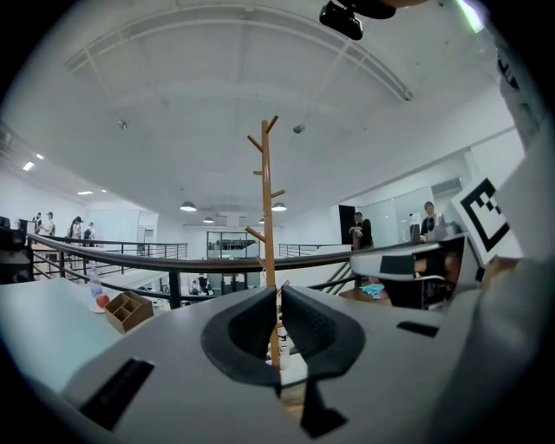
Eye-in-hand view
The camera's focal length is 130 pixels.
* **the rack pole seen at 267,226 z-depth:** 48.0cm
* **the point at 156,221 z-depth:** 424.3cm
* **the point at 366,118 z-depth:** 223.2cm
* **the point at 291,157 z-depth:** 354.3cm
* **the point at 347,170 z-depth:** 319.1cm
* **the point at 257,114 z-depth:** 226.0cm
